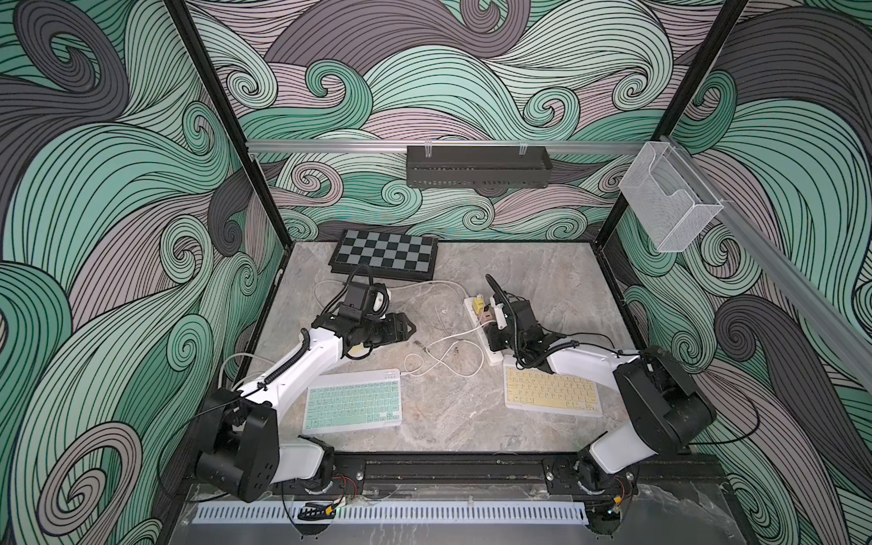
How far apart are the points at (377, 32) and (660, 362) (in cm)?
88.1
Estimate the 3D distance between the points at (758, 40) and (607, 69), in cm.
27.8
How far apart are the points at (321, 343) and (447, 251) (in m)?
0.73
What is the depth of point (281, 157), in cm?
101.9
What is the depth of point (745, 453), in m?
0.71
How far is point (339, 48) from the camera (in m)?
0.80
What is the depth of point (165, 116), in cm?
70.9
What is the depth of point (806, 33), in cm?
59.4
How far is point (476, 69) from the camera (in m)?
0.83
